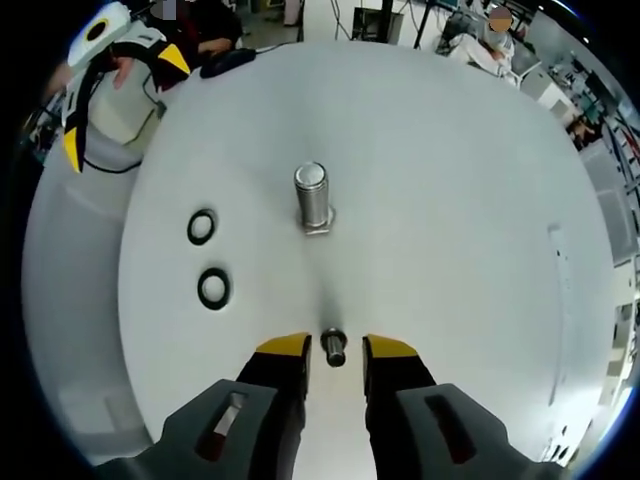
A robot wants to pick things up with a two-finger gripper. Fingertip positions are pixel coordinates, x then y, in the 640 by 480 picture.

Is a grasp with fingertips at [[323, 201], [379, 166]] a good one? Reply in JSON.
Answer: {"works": false, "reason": "finger_hits_object"}

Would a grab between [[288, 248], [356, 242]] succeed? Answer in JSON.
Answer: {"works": false, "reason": "misses"}

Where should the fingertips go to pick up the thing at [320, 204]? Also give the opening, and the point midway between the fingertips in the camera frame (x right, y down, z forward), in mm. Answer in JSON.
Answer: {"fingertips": [[283, 205], [344, 199]], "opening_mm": 41, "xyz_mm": [-10, -27, 139]}

